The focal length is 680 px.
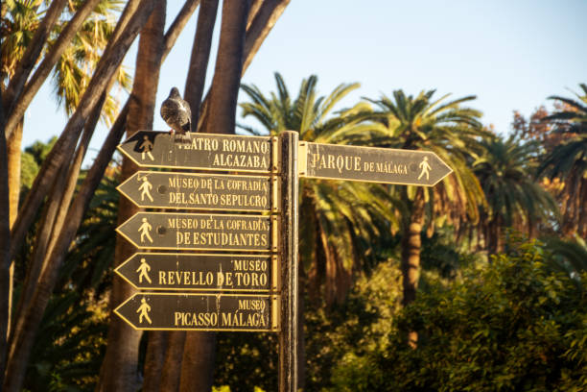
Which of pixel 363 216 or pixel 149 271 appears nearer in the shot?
pixel 149 271

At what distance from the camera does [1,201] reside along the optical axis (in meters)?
8.73

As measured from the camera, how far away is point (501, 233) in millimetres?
29078

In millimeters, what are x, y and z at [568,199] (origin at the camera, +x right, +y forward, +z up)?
(13055, 32438, -159)

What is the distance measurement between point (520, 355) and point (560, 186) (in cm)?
3659

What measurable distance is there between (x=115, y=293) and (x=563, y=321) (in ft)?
18.2

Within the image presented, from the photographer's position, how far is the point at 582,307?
8.08m

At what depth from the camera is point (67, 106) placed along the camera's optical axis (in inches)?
633

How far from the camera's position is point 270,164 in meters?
4.38

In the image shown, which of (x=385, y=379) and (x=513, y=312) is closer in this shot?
(x=513, y=312)

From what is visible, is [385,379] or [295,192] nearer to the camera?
[295,192]

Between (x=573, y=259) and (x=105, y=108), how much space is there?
11.6 metres

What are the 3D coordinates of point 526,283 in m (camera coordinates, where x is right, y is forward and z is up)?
(2.81, 8.25, -1.06)

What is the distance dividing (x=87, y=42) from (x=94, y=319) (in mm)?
14178

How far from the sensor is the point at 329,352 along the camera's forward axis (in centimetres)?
2966

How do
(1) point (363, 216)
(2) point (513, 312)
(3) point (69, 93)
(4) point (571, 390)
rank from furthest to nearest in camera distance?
(1) point (363, 216)
(3) point (69, 93)
(2) point (513, 312)
(4) point (571, 390)

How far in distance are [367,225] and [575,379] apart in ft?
48.2

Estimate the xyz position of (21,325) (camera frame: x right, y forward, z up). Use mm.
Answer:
(-4020, 10094, -1907)

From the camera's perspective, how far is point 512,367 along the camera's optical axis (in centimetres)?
768

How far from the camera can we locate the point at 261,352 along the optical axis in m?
27.5

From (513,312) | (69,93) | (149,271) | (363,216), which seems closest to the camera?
(149,271)

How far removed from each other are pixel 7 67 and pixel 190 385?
10147mm

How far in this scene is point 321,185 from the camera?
817 inches
